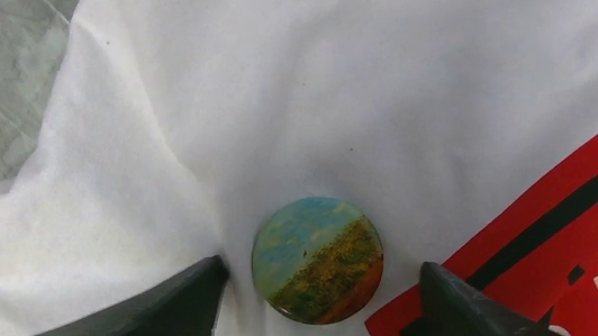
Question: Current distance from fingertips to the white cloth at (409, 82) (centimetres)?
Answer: 6.8

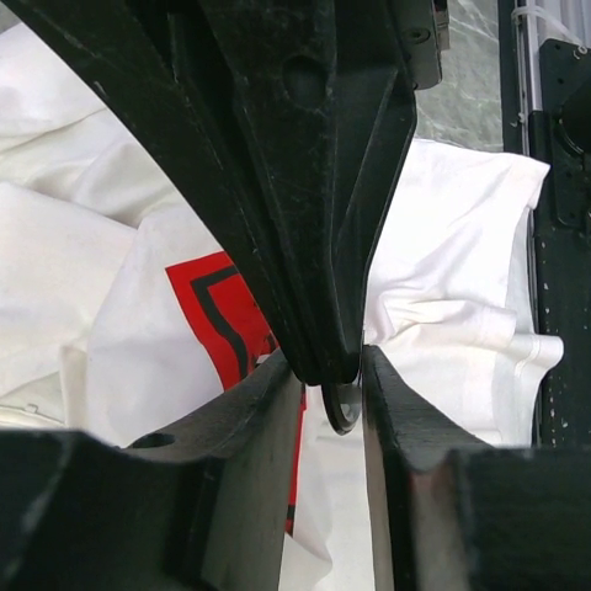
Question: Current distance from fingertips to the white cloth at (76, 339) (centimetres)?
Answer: 21.6

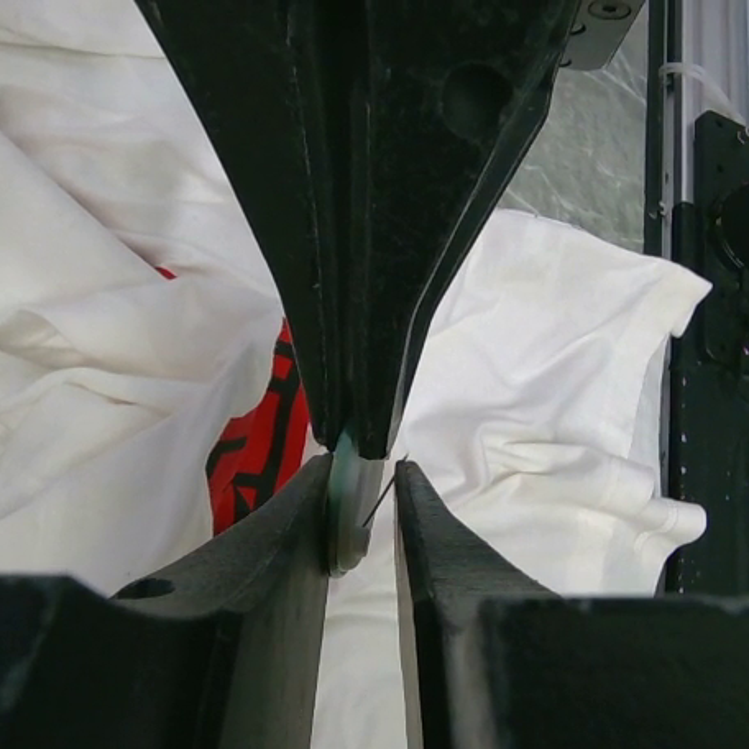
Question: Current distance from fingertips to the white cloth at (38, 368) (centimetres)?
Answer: 15.4

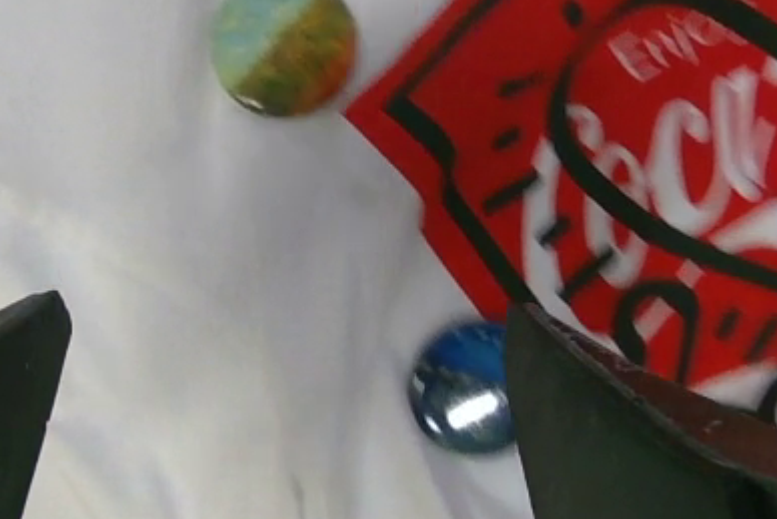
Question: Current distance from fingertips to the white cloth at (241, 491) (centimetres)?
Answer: 11.7

